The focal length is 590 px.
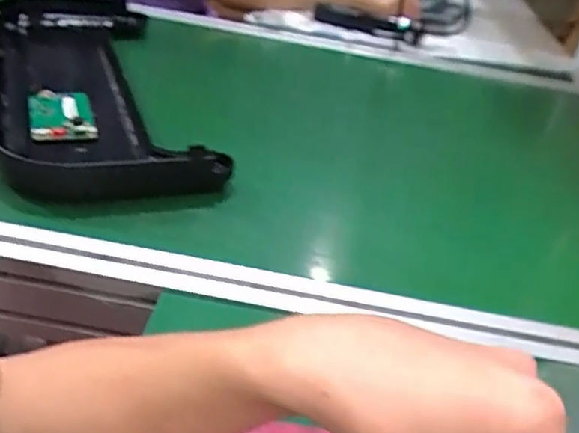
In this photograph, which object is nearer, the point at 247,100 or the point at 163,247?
the point at 163,247

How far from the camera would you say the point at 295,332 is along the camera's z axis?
0.237 metres

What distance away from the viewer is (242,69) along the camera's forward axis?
3.838ft

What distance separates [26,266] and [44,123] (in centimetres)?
20.4

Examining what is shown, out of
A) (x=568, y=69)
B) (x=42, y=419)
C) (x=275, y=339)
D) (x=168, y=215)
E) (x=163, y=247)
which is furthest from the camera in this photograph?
(x=568, y=69)

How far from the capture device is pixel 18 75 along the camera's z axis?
66.8cm

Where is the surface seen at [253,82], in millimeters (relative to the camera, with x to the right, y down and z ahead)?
(-73, -270, 1188)

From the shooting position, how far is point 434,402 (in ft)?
0.695

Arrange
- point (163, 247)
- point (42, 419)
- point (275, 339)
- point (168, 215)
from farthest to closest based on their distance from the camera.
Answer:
1. point (168, 215)
2. point (163, 247)
3. point (42, 419)
4. point (275, 339)

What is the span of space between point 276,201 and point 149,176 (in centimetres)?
97.4

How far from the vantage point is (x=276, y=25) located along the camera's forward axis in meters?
1.055

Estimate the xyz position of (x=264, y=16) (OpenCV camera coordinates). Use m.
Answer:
(-0.046, -0.362, 1.069)

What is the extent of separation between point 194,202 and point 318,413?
1.147 ft

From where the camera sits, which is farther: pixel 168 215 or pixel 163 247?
pixel 168 215

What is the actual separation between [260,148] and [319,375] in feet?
3.809

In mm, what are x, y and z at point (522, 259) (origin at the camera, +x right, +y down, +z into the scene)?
(565, 104, 1444)

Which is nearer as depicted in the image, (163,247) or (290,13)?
(163,247)

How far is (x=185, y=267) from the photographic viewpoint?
0.465 meters

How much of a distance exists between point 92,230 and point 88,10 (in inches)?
22.73

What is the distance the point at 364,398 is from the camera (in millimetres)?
211

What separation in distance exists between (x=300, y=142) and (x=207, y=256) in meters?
0.859

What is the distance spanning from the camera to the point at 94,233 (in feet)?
1.567

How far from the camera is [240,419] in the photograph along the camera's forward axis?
24.0 centimetres
